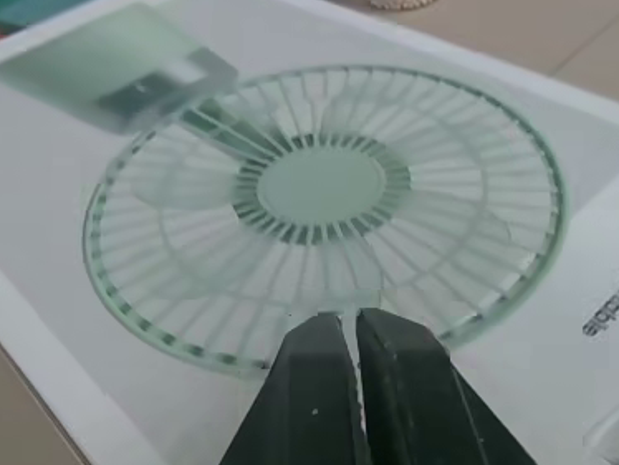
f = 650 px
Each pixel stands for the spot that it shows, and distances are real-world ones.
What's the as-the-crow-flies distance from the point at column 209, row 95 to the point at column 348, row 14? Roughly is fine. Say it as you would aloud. Six centimetres
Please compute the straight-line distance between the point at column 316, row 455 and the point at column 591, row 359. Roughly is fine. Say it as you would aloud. Seven centimetres
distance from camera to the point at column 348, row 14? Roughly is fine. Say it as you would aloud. Twenty-three centimetres
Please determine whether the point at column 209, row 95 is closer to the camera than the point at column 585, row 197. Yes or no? No
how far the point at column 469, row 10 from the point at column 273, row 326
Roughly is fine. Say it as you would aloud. Thirty-six centimetres
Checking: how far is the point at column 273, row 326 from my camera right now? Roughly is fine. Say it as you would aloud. Thirteen centimetres
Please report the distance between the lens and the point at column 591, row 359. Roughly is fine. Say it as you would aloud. Eleven centimetres
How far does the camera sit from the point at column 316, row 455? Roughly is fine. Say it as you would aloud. Six centimetres
